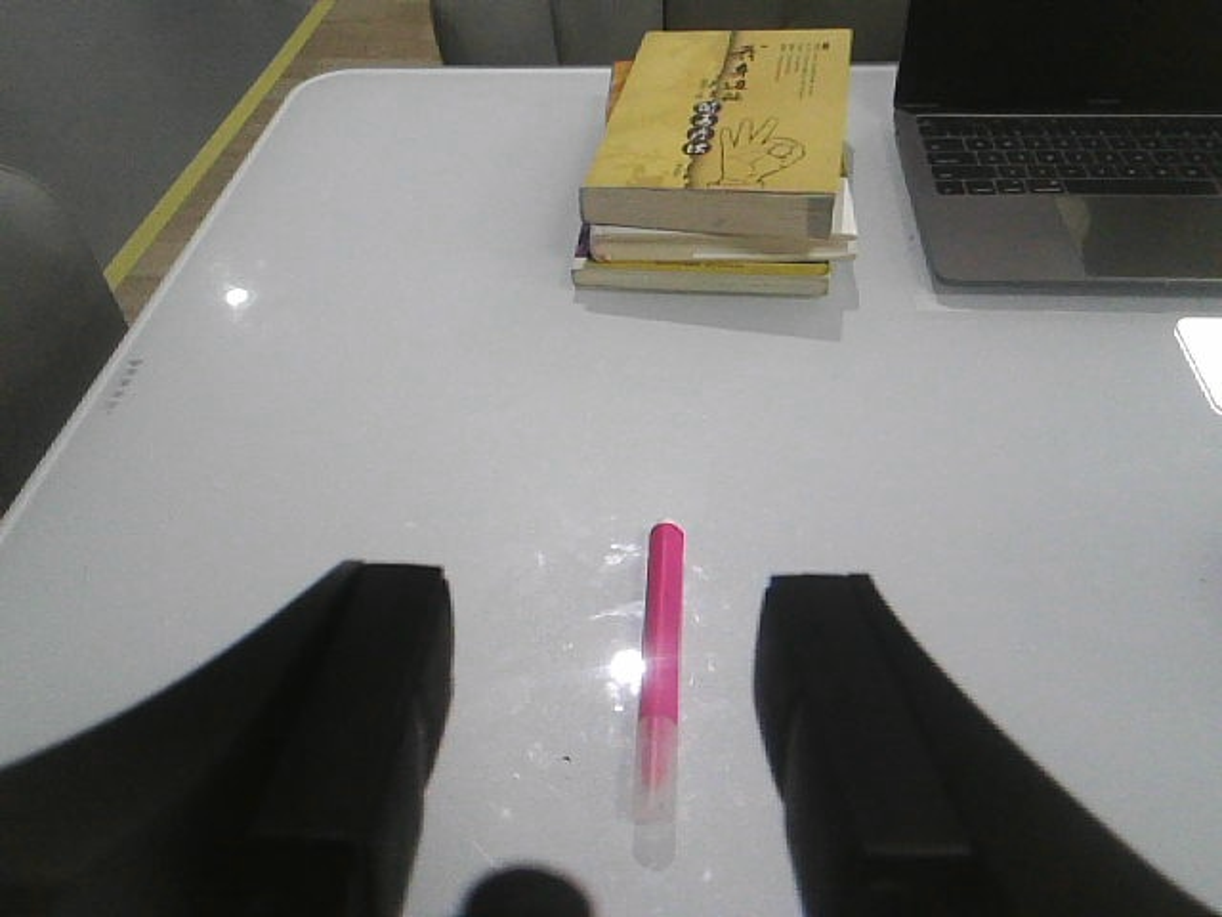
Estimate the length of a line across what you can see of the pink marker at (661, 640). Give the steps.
Physical size ≈ 12.4 cm
Edges: (654, 821), (666, 523)
Size in the image = sqrt((666 - 654)^2 + (821 - 523)^2) = 298 px
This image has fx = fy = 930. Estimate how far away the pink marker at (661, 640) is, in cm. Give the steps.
Distance = focal length * physical size / size in the image = 930 * 12.4 / 298 = 38.7 cm
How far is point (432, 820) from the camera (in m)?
0.349
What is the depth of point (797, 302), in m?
0.555
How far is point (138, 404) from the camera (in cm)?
51.7
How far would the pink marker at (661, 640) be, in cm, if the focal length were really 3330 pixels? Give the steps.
Distance = focal length * physical size / size in the image = 3330 * 12.4 / 298 = 138.6 cm
